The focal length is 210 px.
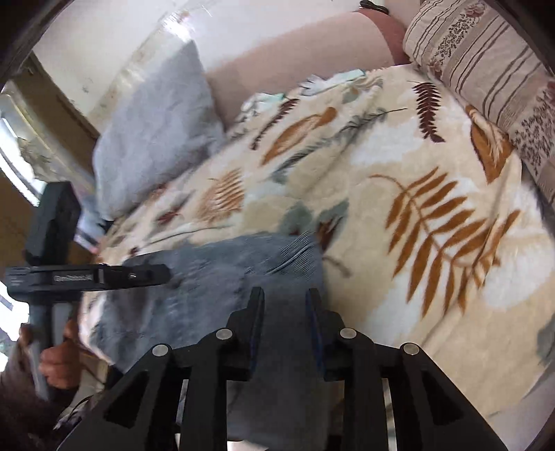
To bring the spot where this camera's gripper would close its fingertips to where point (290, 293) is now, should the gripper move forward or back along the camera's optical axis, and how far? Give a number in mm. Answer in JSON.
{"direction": "forward", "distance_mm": 27}

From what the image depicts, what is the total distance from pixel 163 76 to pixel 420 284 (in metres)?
0.708

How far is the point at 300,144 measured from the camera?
1.020ft

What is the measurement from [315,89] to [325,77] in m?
0.066

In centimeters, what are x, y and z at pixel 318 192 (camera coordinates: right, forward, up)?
(4.3, 24.4, 5.3)

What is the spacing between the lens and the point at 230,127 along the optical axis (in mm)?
579

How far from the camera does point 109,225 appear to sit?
0.666 meters

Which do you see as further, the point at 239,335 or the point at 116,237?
the point at 116,237

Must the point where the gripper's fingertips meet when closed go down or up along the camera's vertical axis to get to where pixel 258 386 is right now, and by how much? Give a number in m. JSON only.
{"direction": "down", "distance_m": 0.069}

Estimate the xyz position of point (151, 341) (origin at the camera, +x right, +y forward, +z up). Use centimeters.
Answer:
(-15.4, 19.9, -12.3)

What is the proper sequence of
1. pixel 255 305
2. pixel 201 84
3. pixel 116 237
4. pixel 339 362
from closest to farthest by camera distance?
pixel 339 362 < pixel 255 305 < pixel 201 84 < pixel 116 237

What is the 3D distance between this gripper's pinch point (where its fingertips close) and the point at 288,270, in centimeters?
4.2

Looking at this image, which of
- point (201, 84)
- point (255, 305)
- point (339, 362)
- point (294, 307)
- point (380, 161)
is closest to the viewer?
point (339, 362)

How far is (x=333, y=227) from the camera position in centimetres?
20.8

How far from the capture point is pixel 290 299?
0.153m

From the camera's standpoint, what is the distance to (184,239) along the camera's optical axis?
330mm

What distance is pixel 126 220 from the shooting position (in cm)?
58.9

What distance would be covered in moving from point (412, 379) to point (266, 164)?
34.1 centimetres

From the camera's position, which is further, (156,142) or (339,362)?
(156,142)

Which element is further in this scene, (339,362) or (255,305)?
(255,305)

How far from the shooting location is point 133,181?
0.526m

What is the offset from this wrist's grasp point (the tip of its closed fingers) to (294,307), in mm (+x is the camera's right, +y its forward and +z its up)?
(8, 20, -13)

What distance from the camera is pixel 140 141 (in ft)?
1.566

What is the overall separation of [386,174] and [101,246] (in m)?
0.944

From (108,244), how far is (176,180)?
37.6 centimetres

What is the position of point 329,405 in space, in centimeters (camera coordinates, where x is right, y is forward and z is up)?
(3.3, 11.3, -11.7)

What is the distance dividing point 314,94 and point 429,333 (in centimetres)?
54.3
